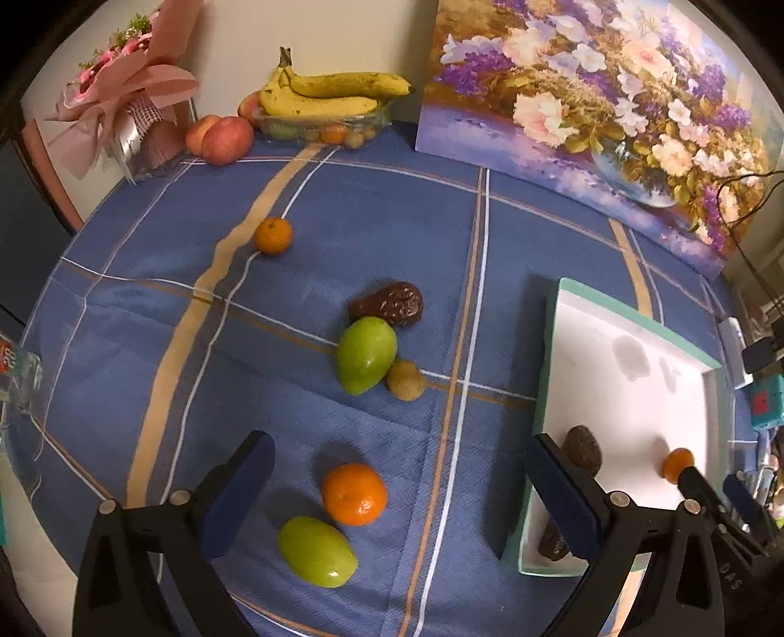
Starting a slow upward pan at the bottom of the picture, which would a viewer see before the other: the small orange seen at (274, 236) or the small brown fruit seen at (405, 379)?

The small brown fruit

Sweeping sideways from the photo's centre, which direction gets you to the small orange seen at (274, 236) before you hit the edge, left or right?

Left

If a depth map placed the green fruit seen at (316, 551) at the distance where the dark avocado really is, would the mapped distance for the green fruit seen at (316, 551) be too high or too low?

Too high

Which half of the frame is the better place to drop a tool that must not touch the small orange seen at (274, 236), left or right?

Right

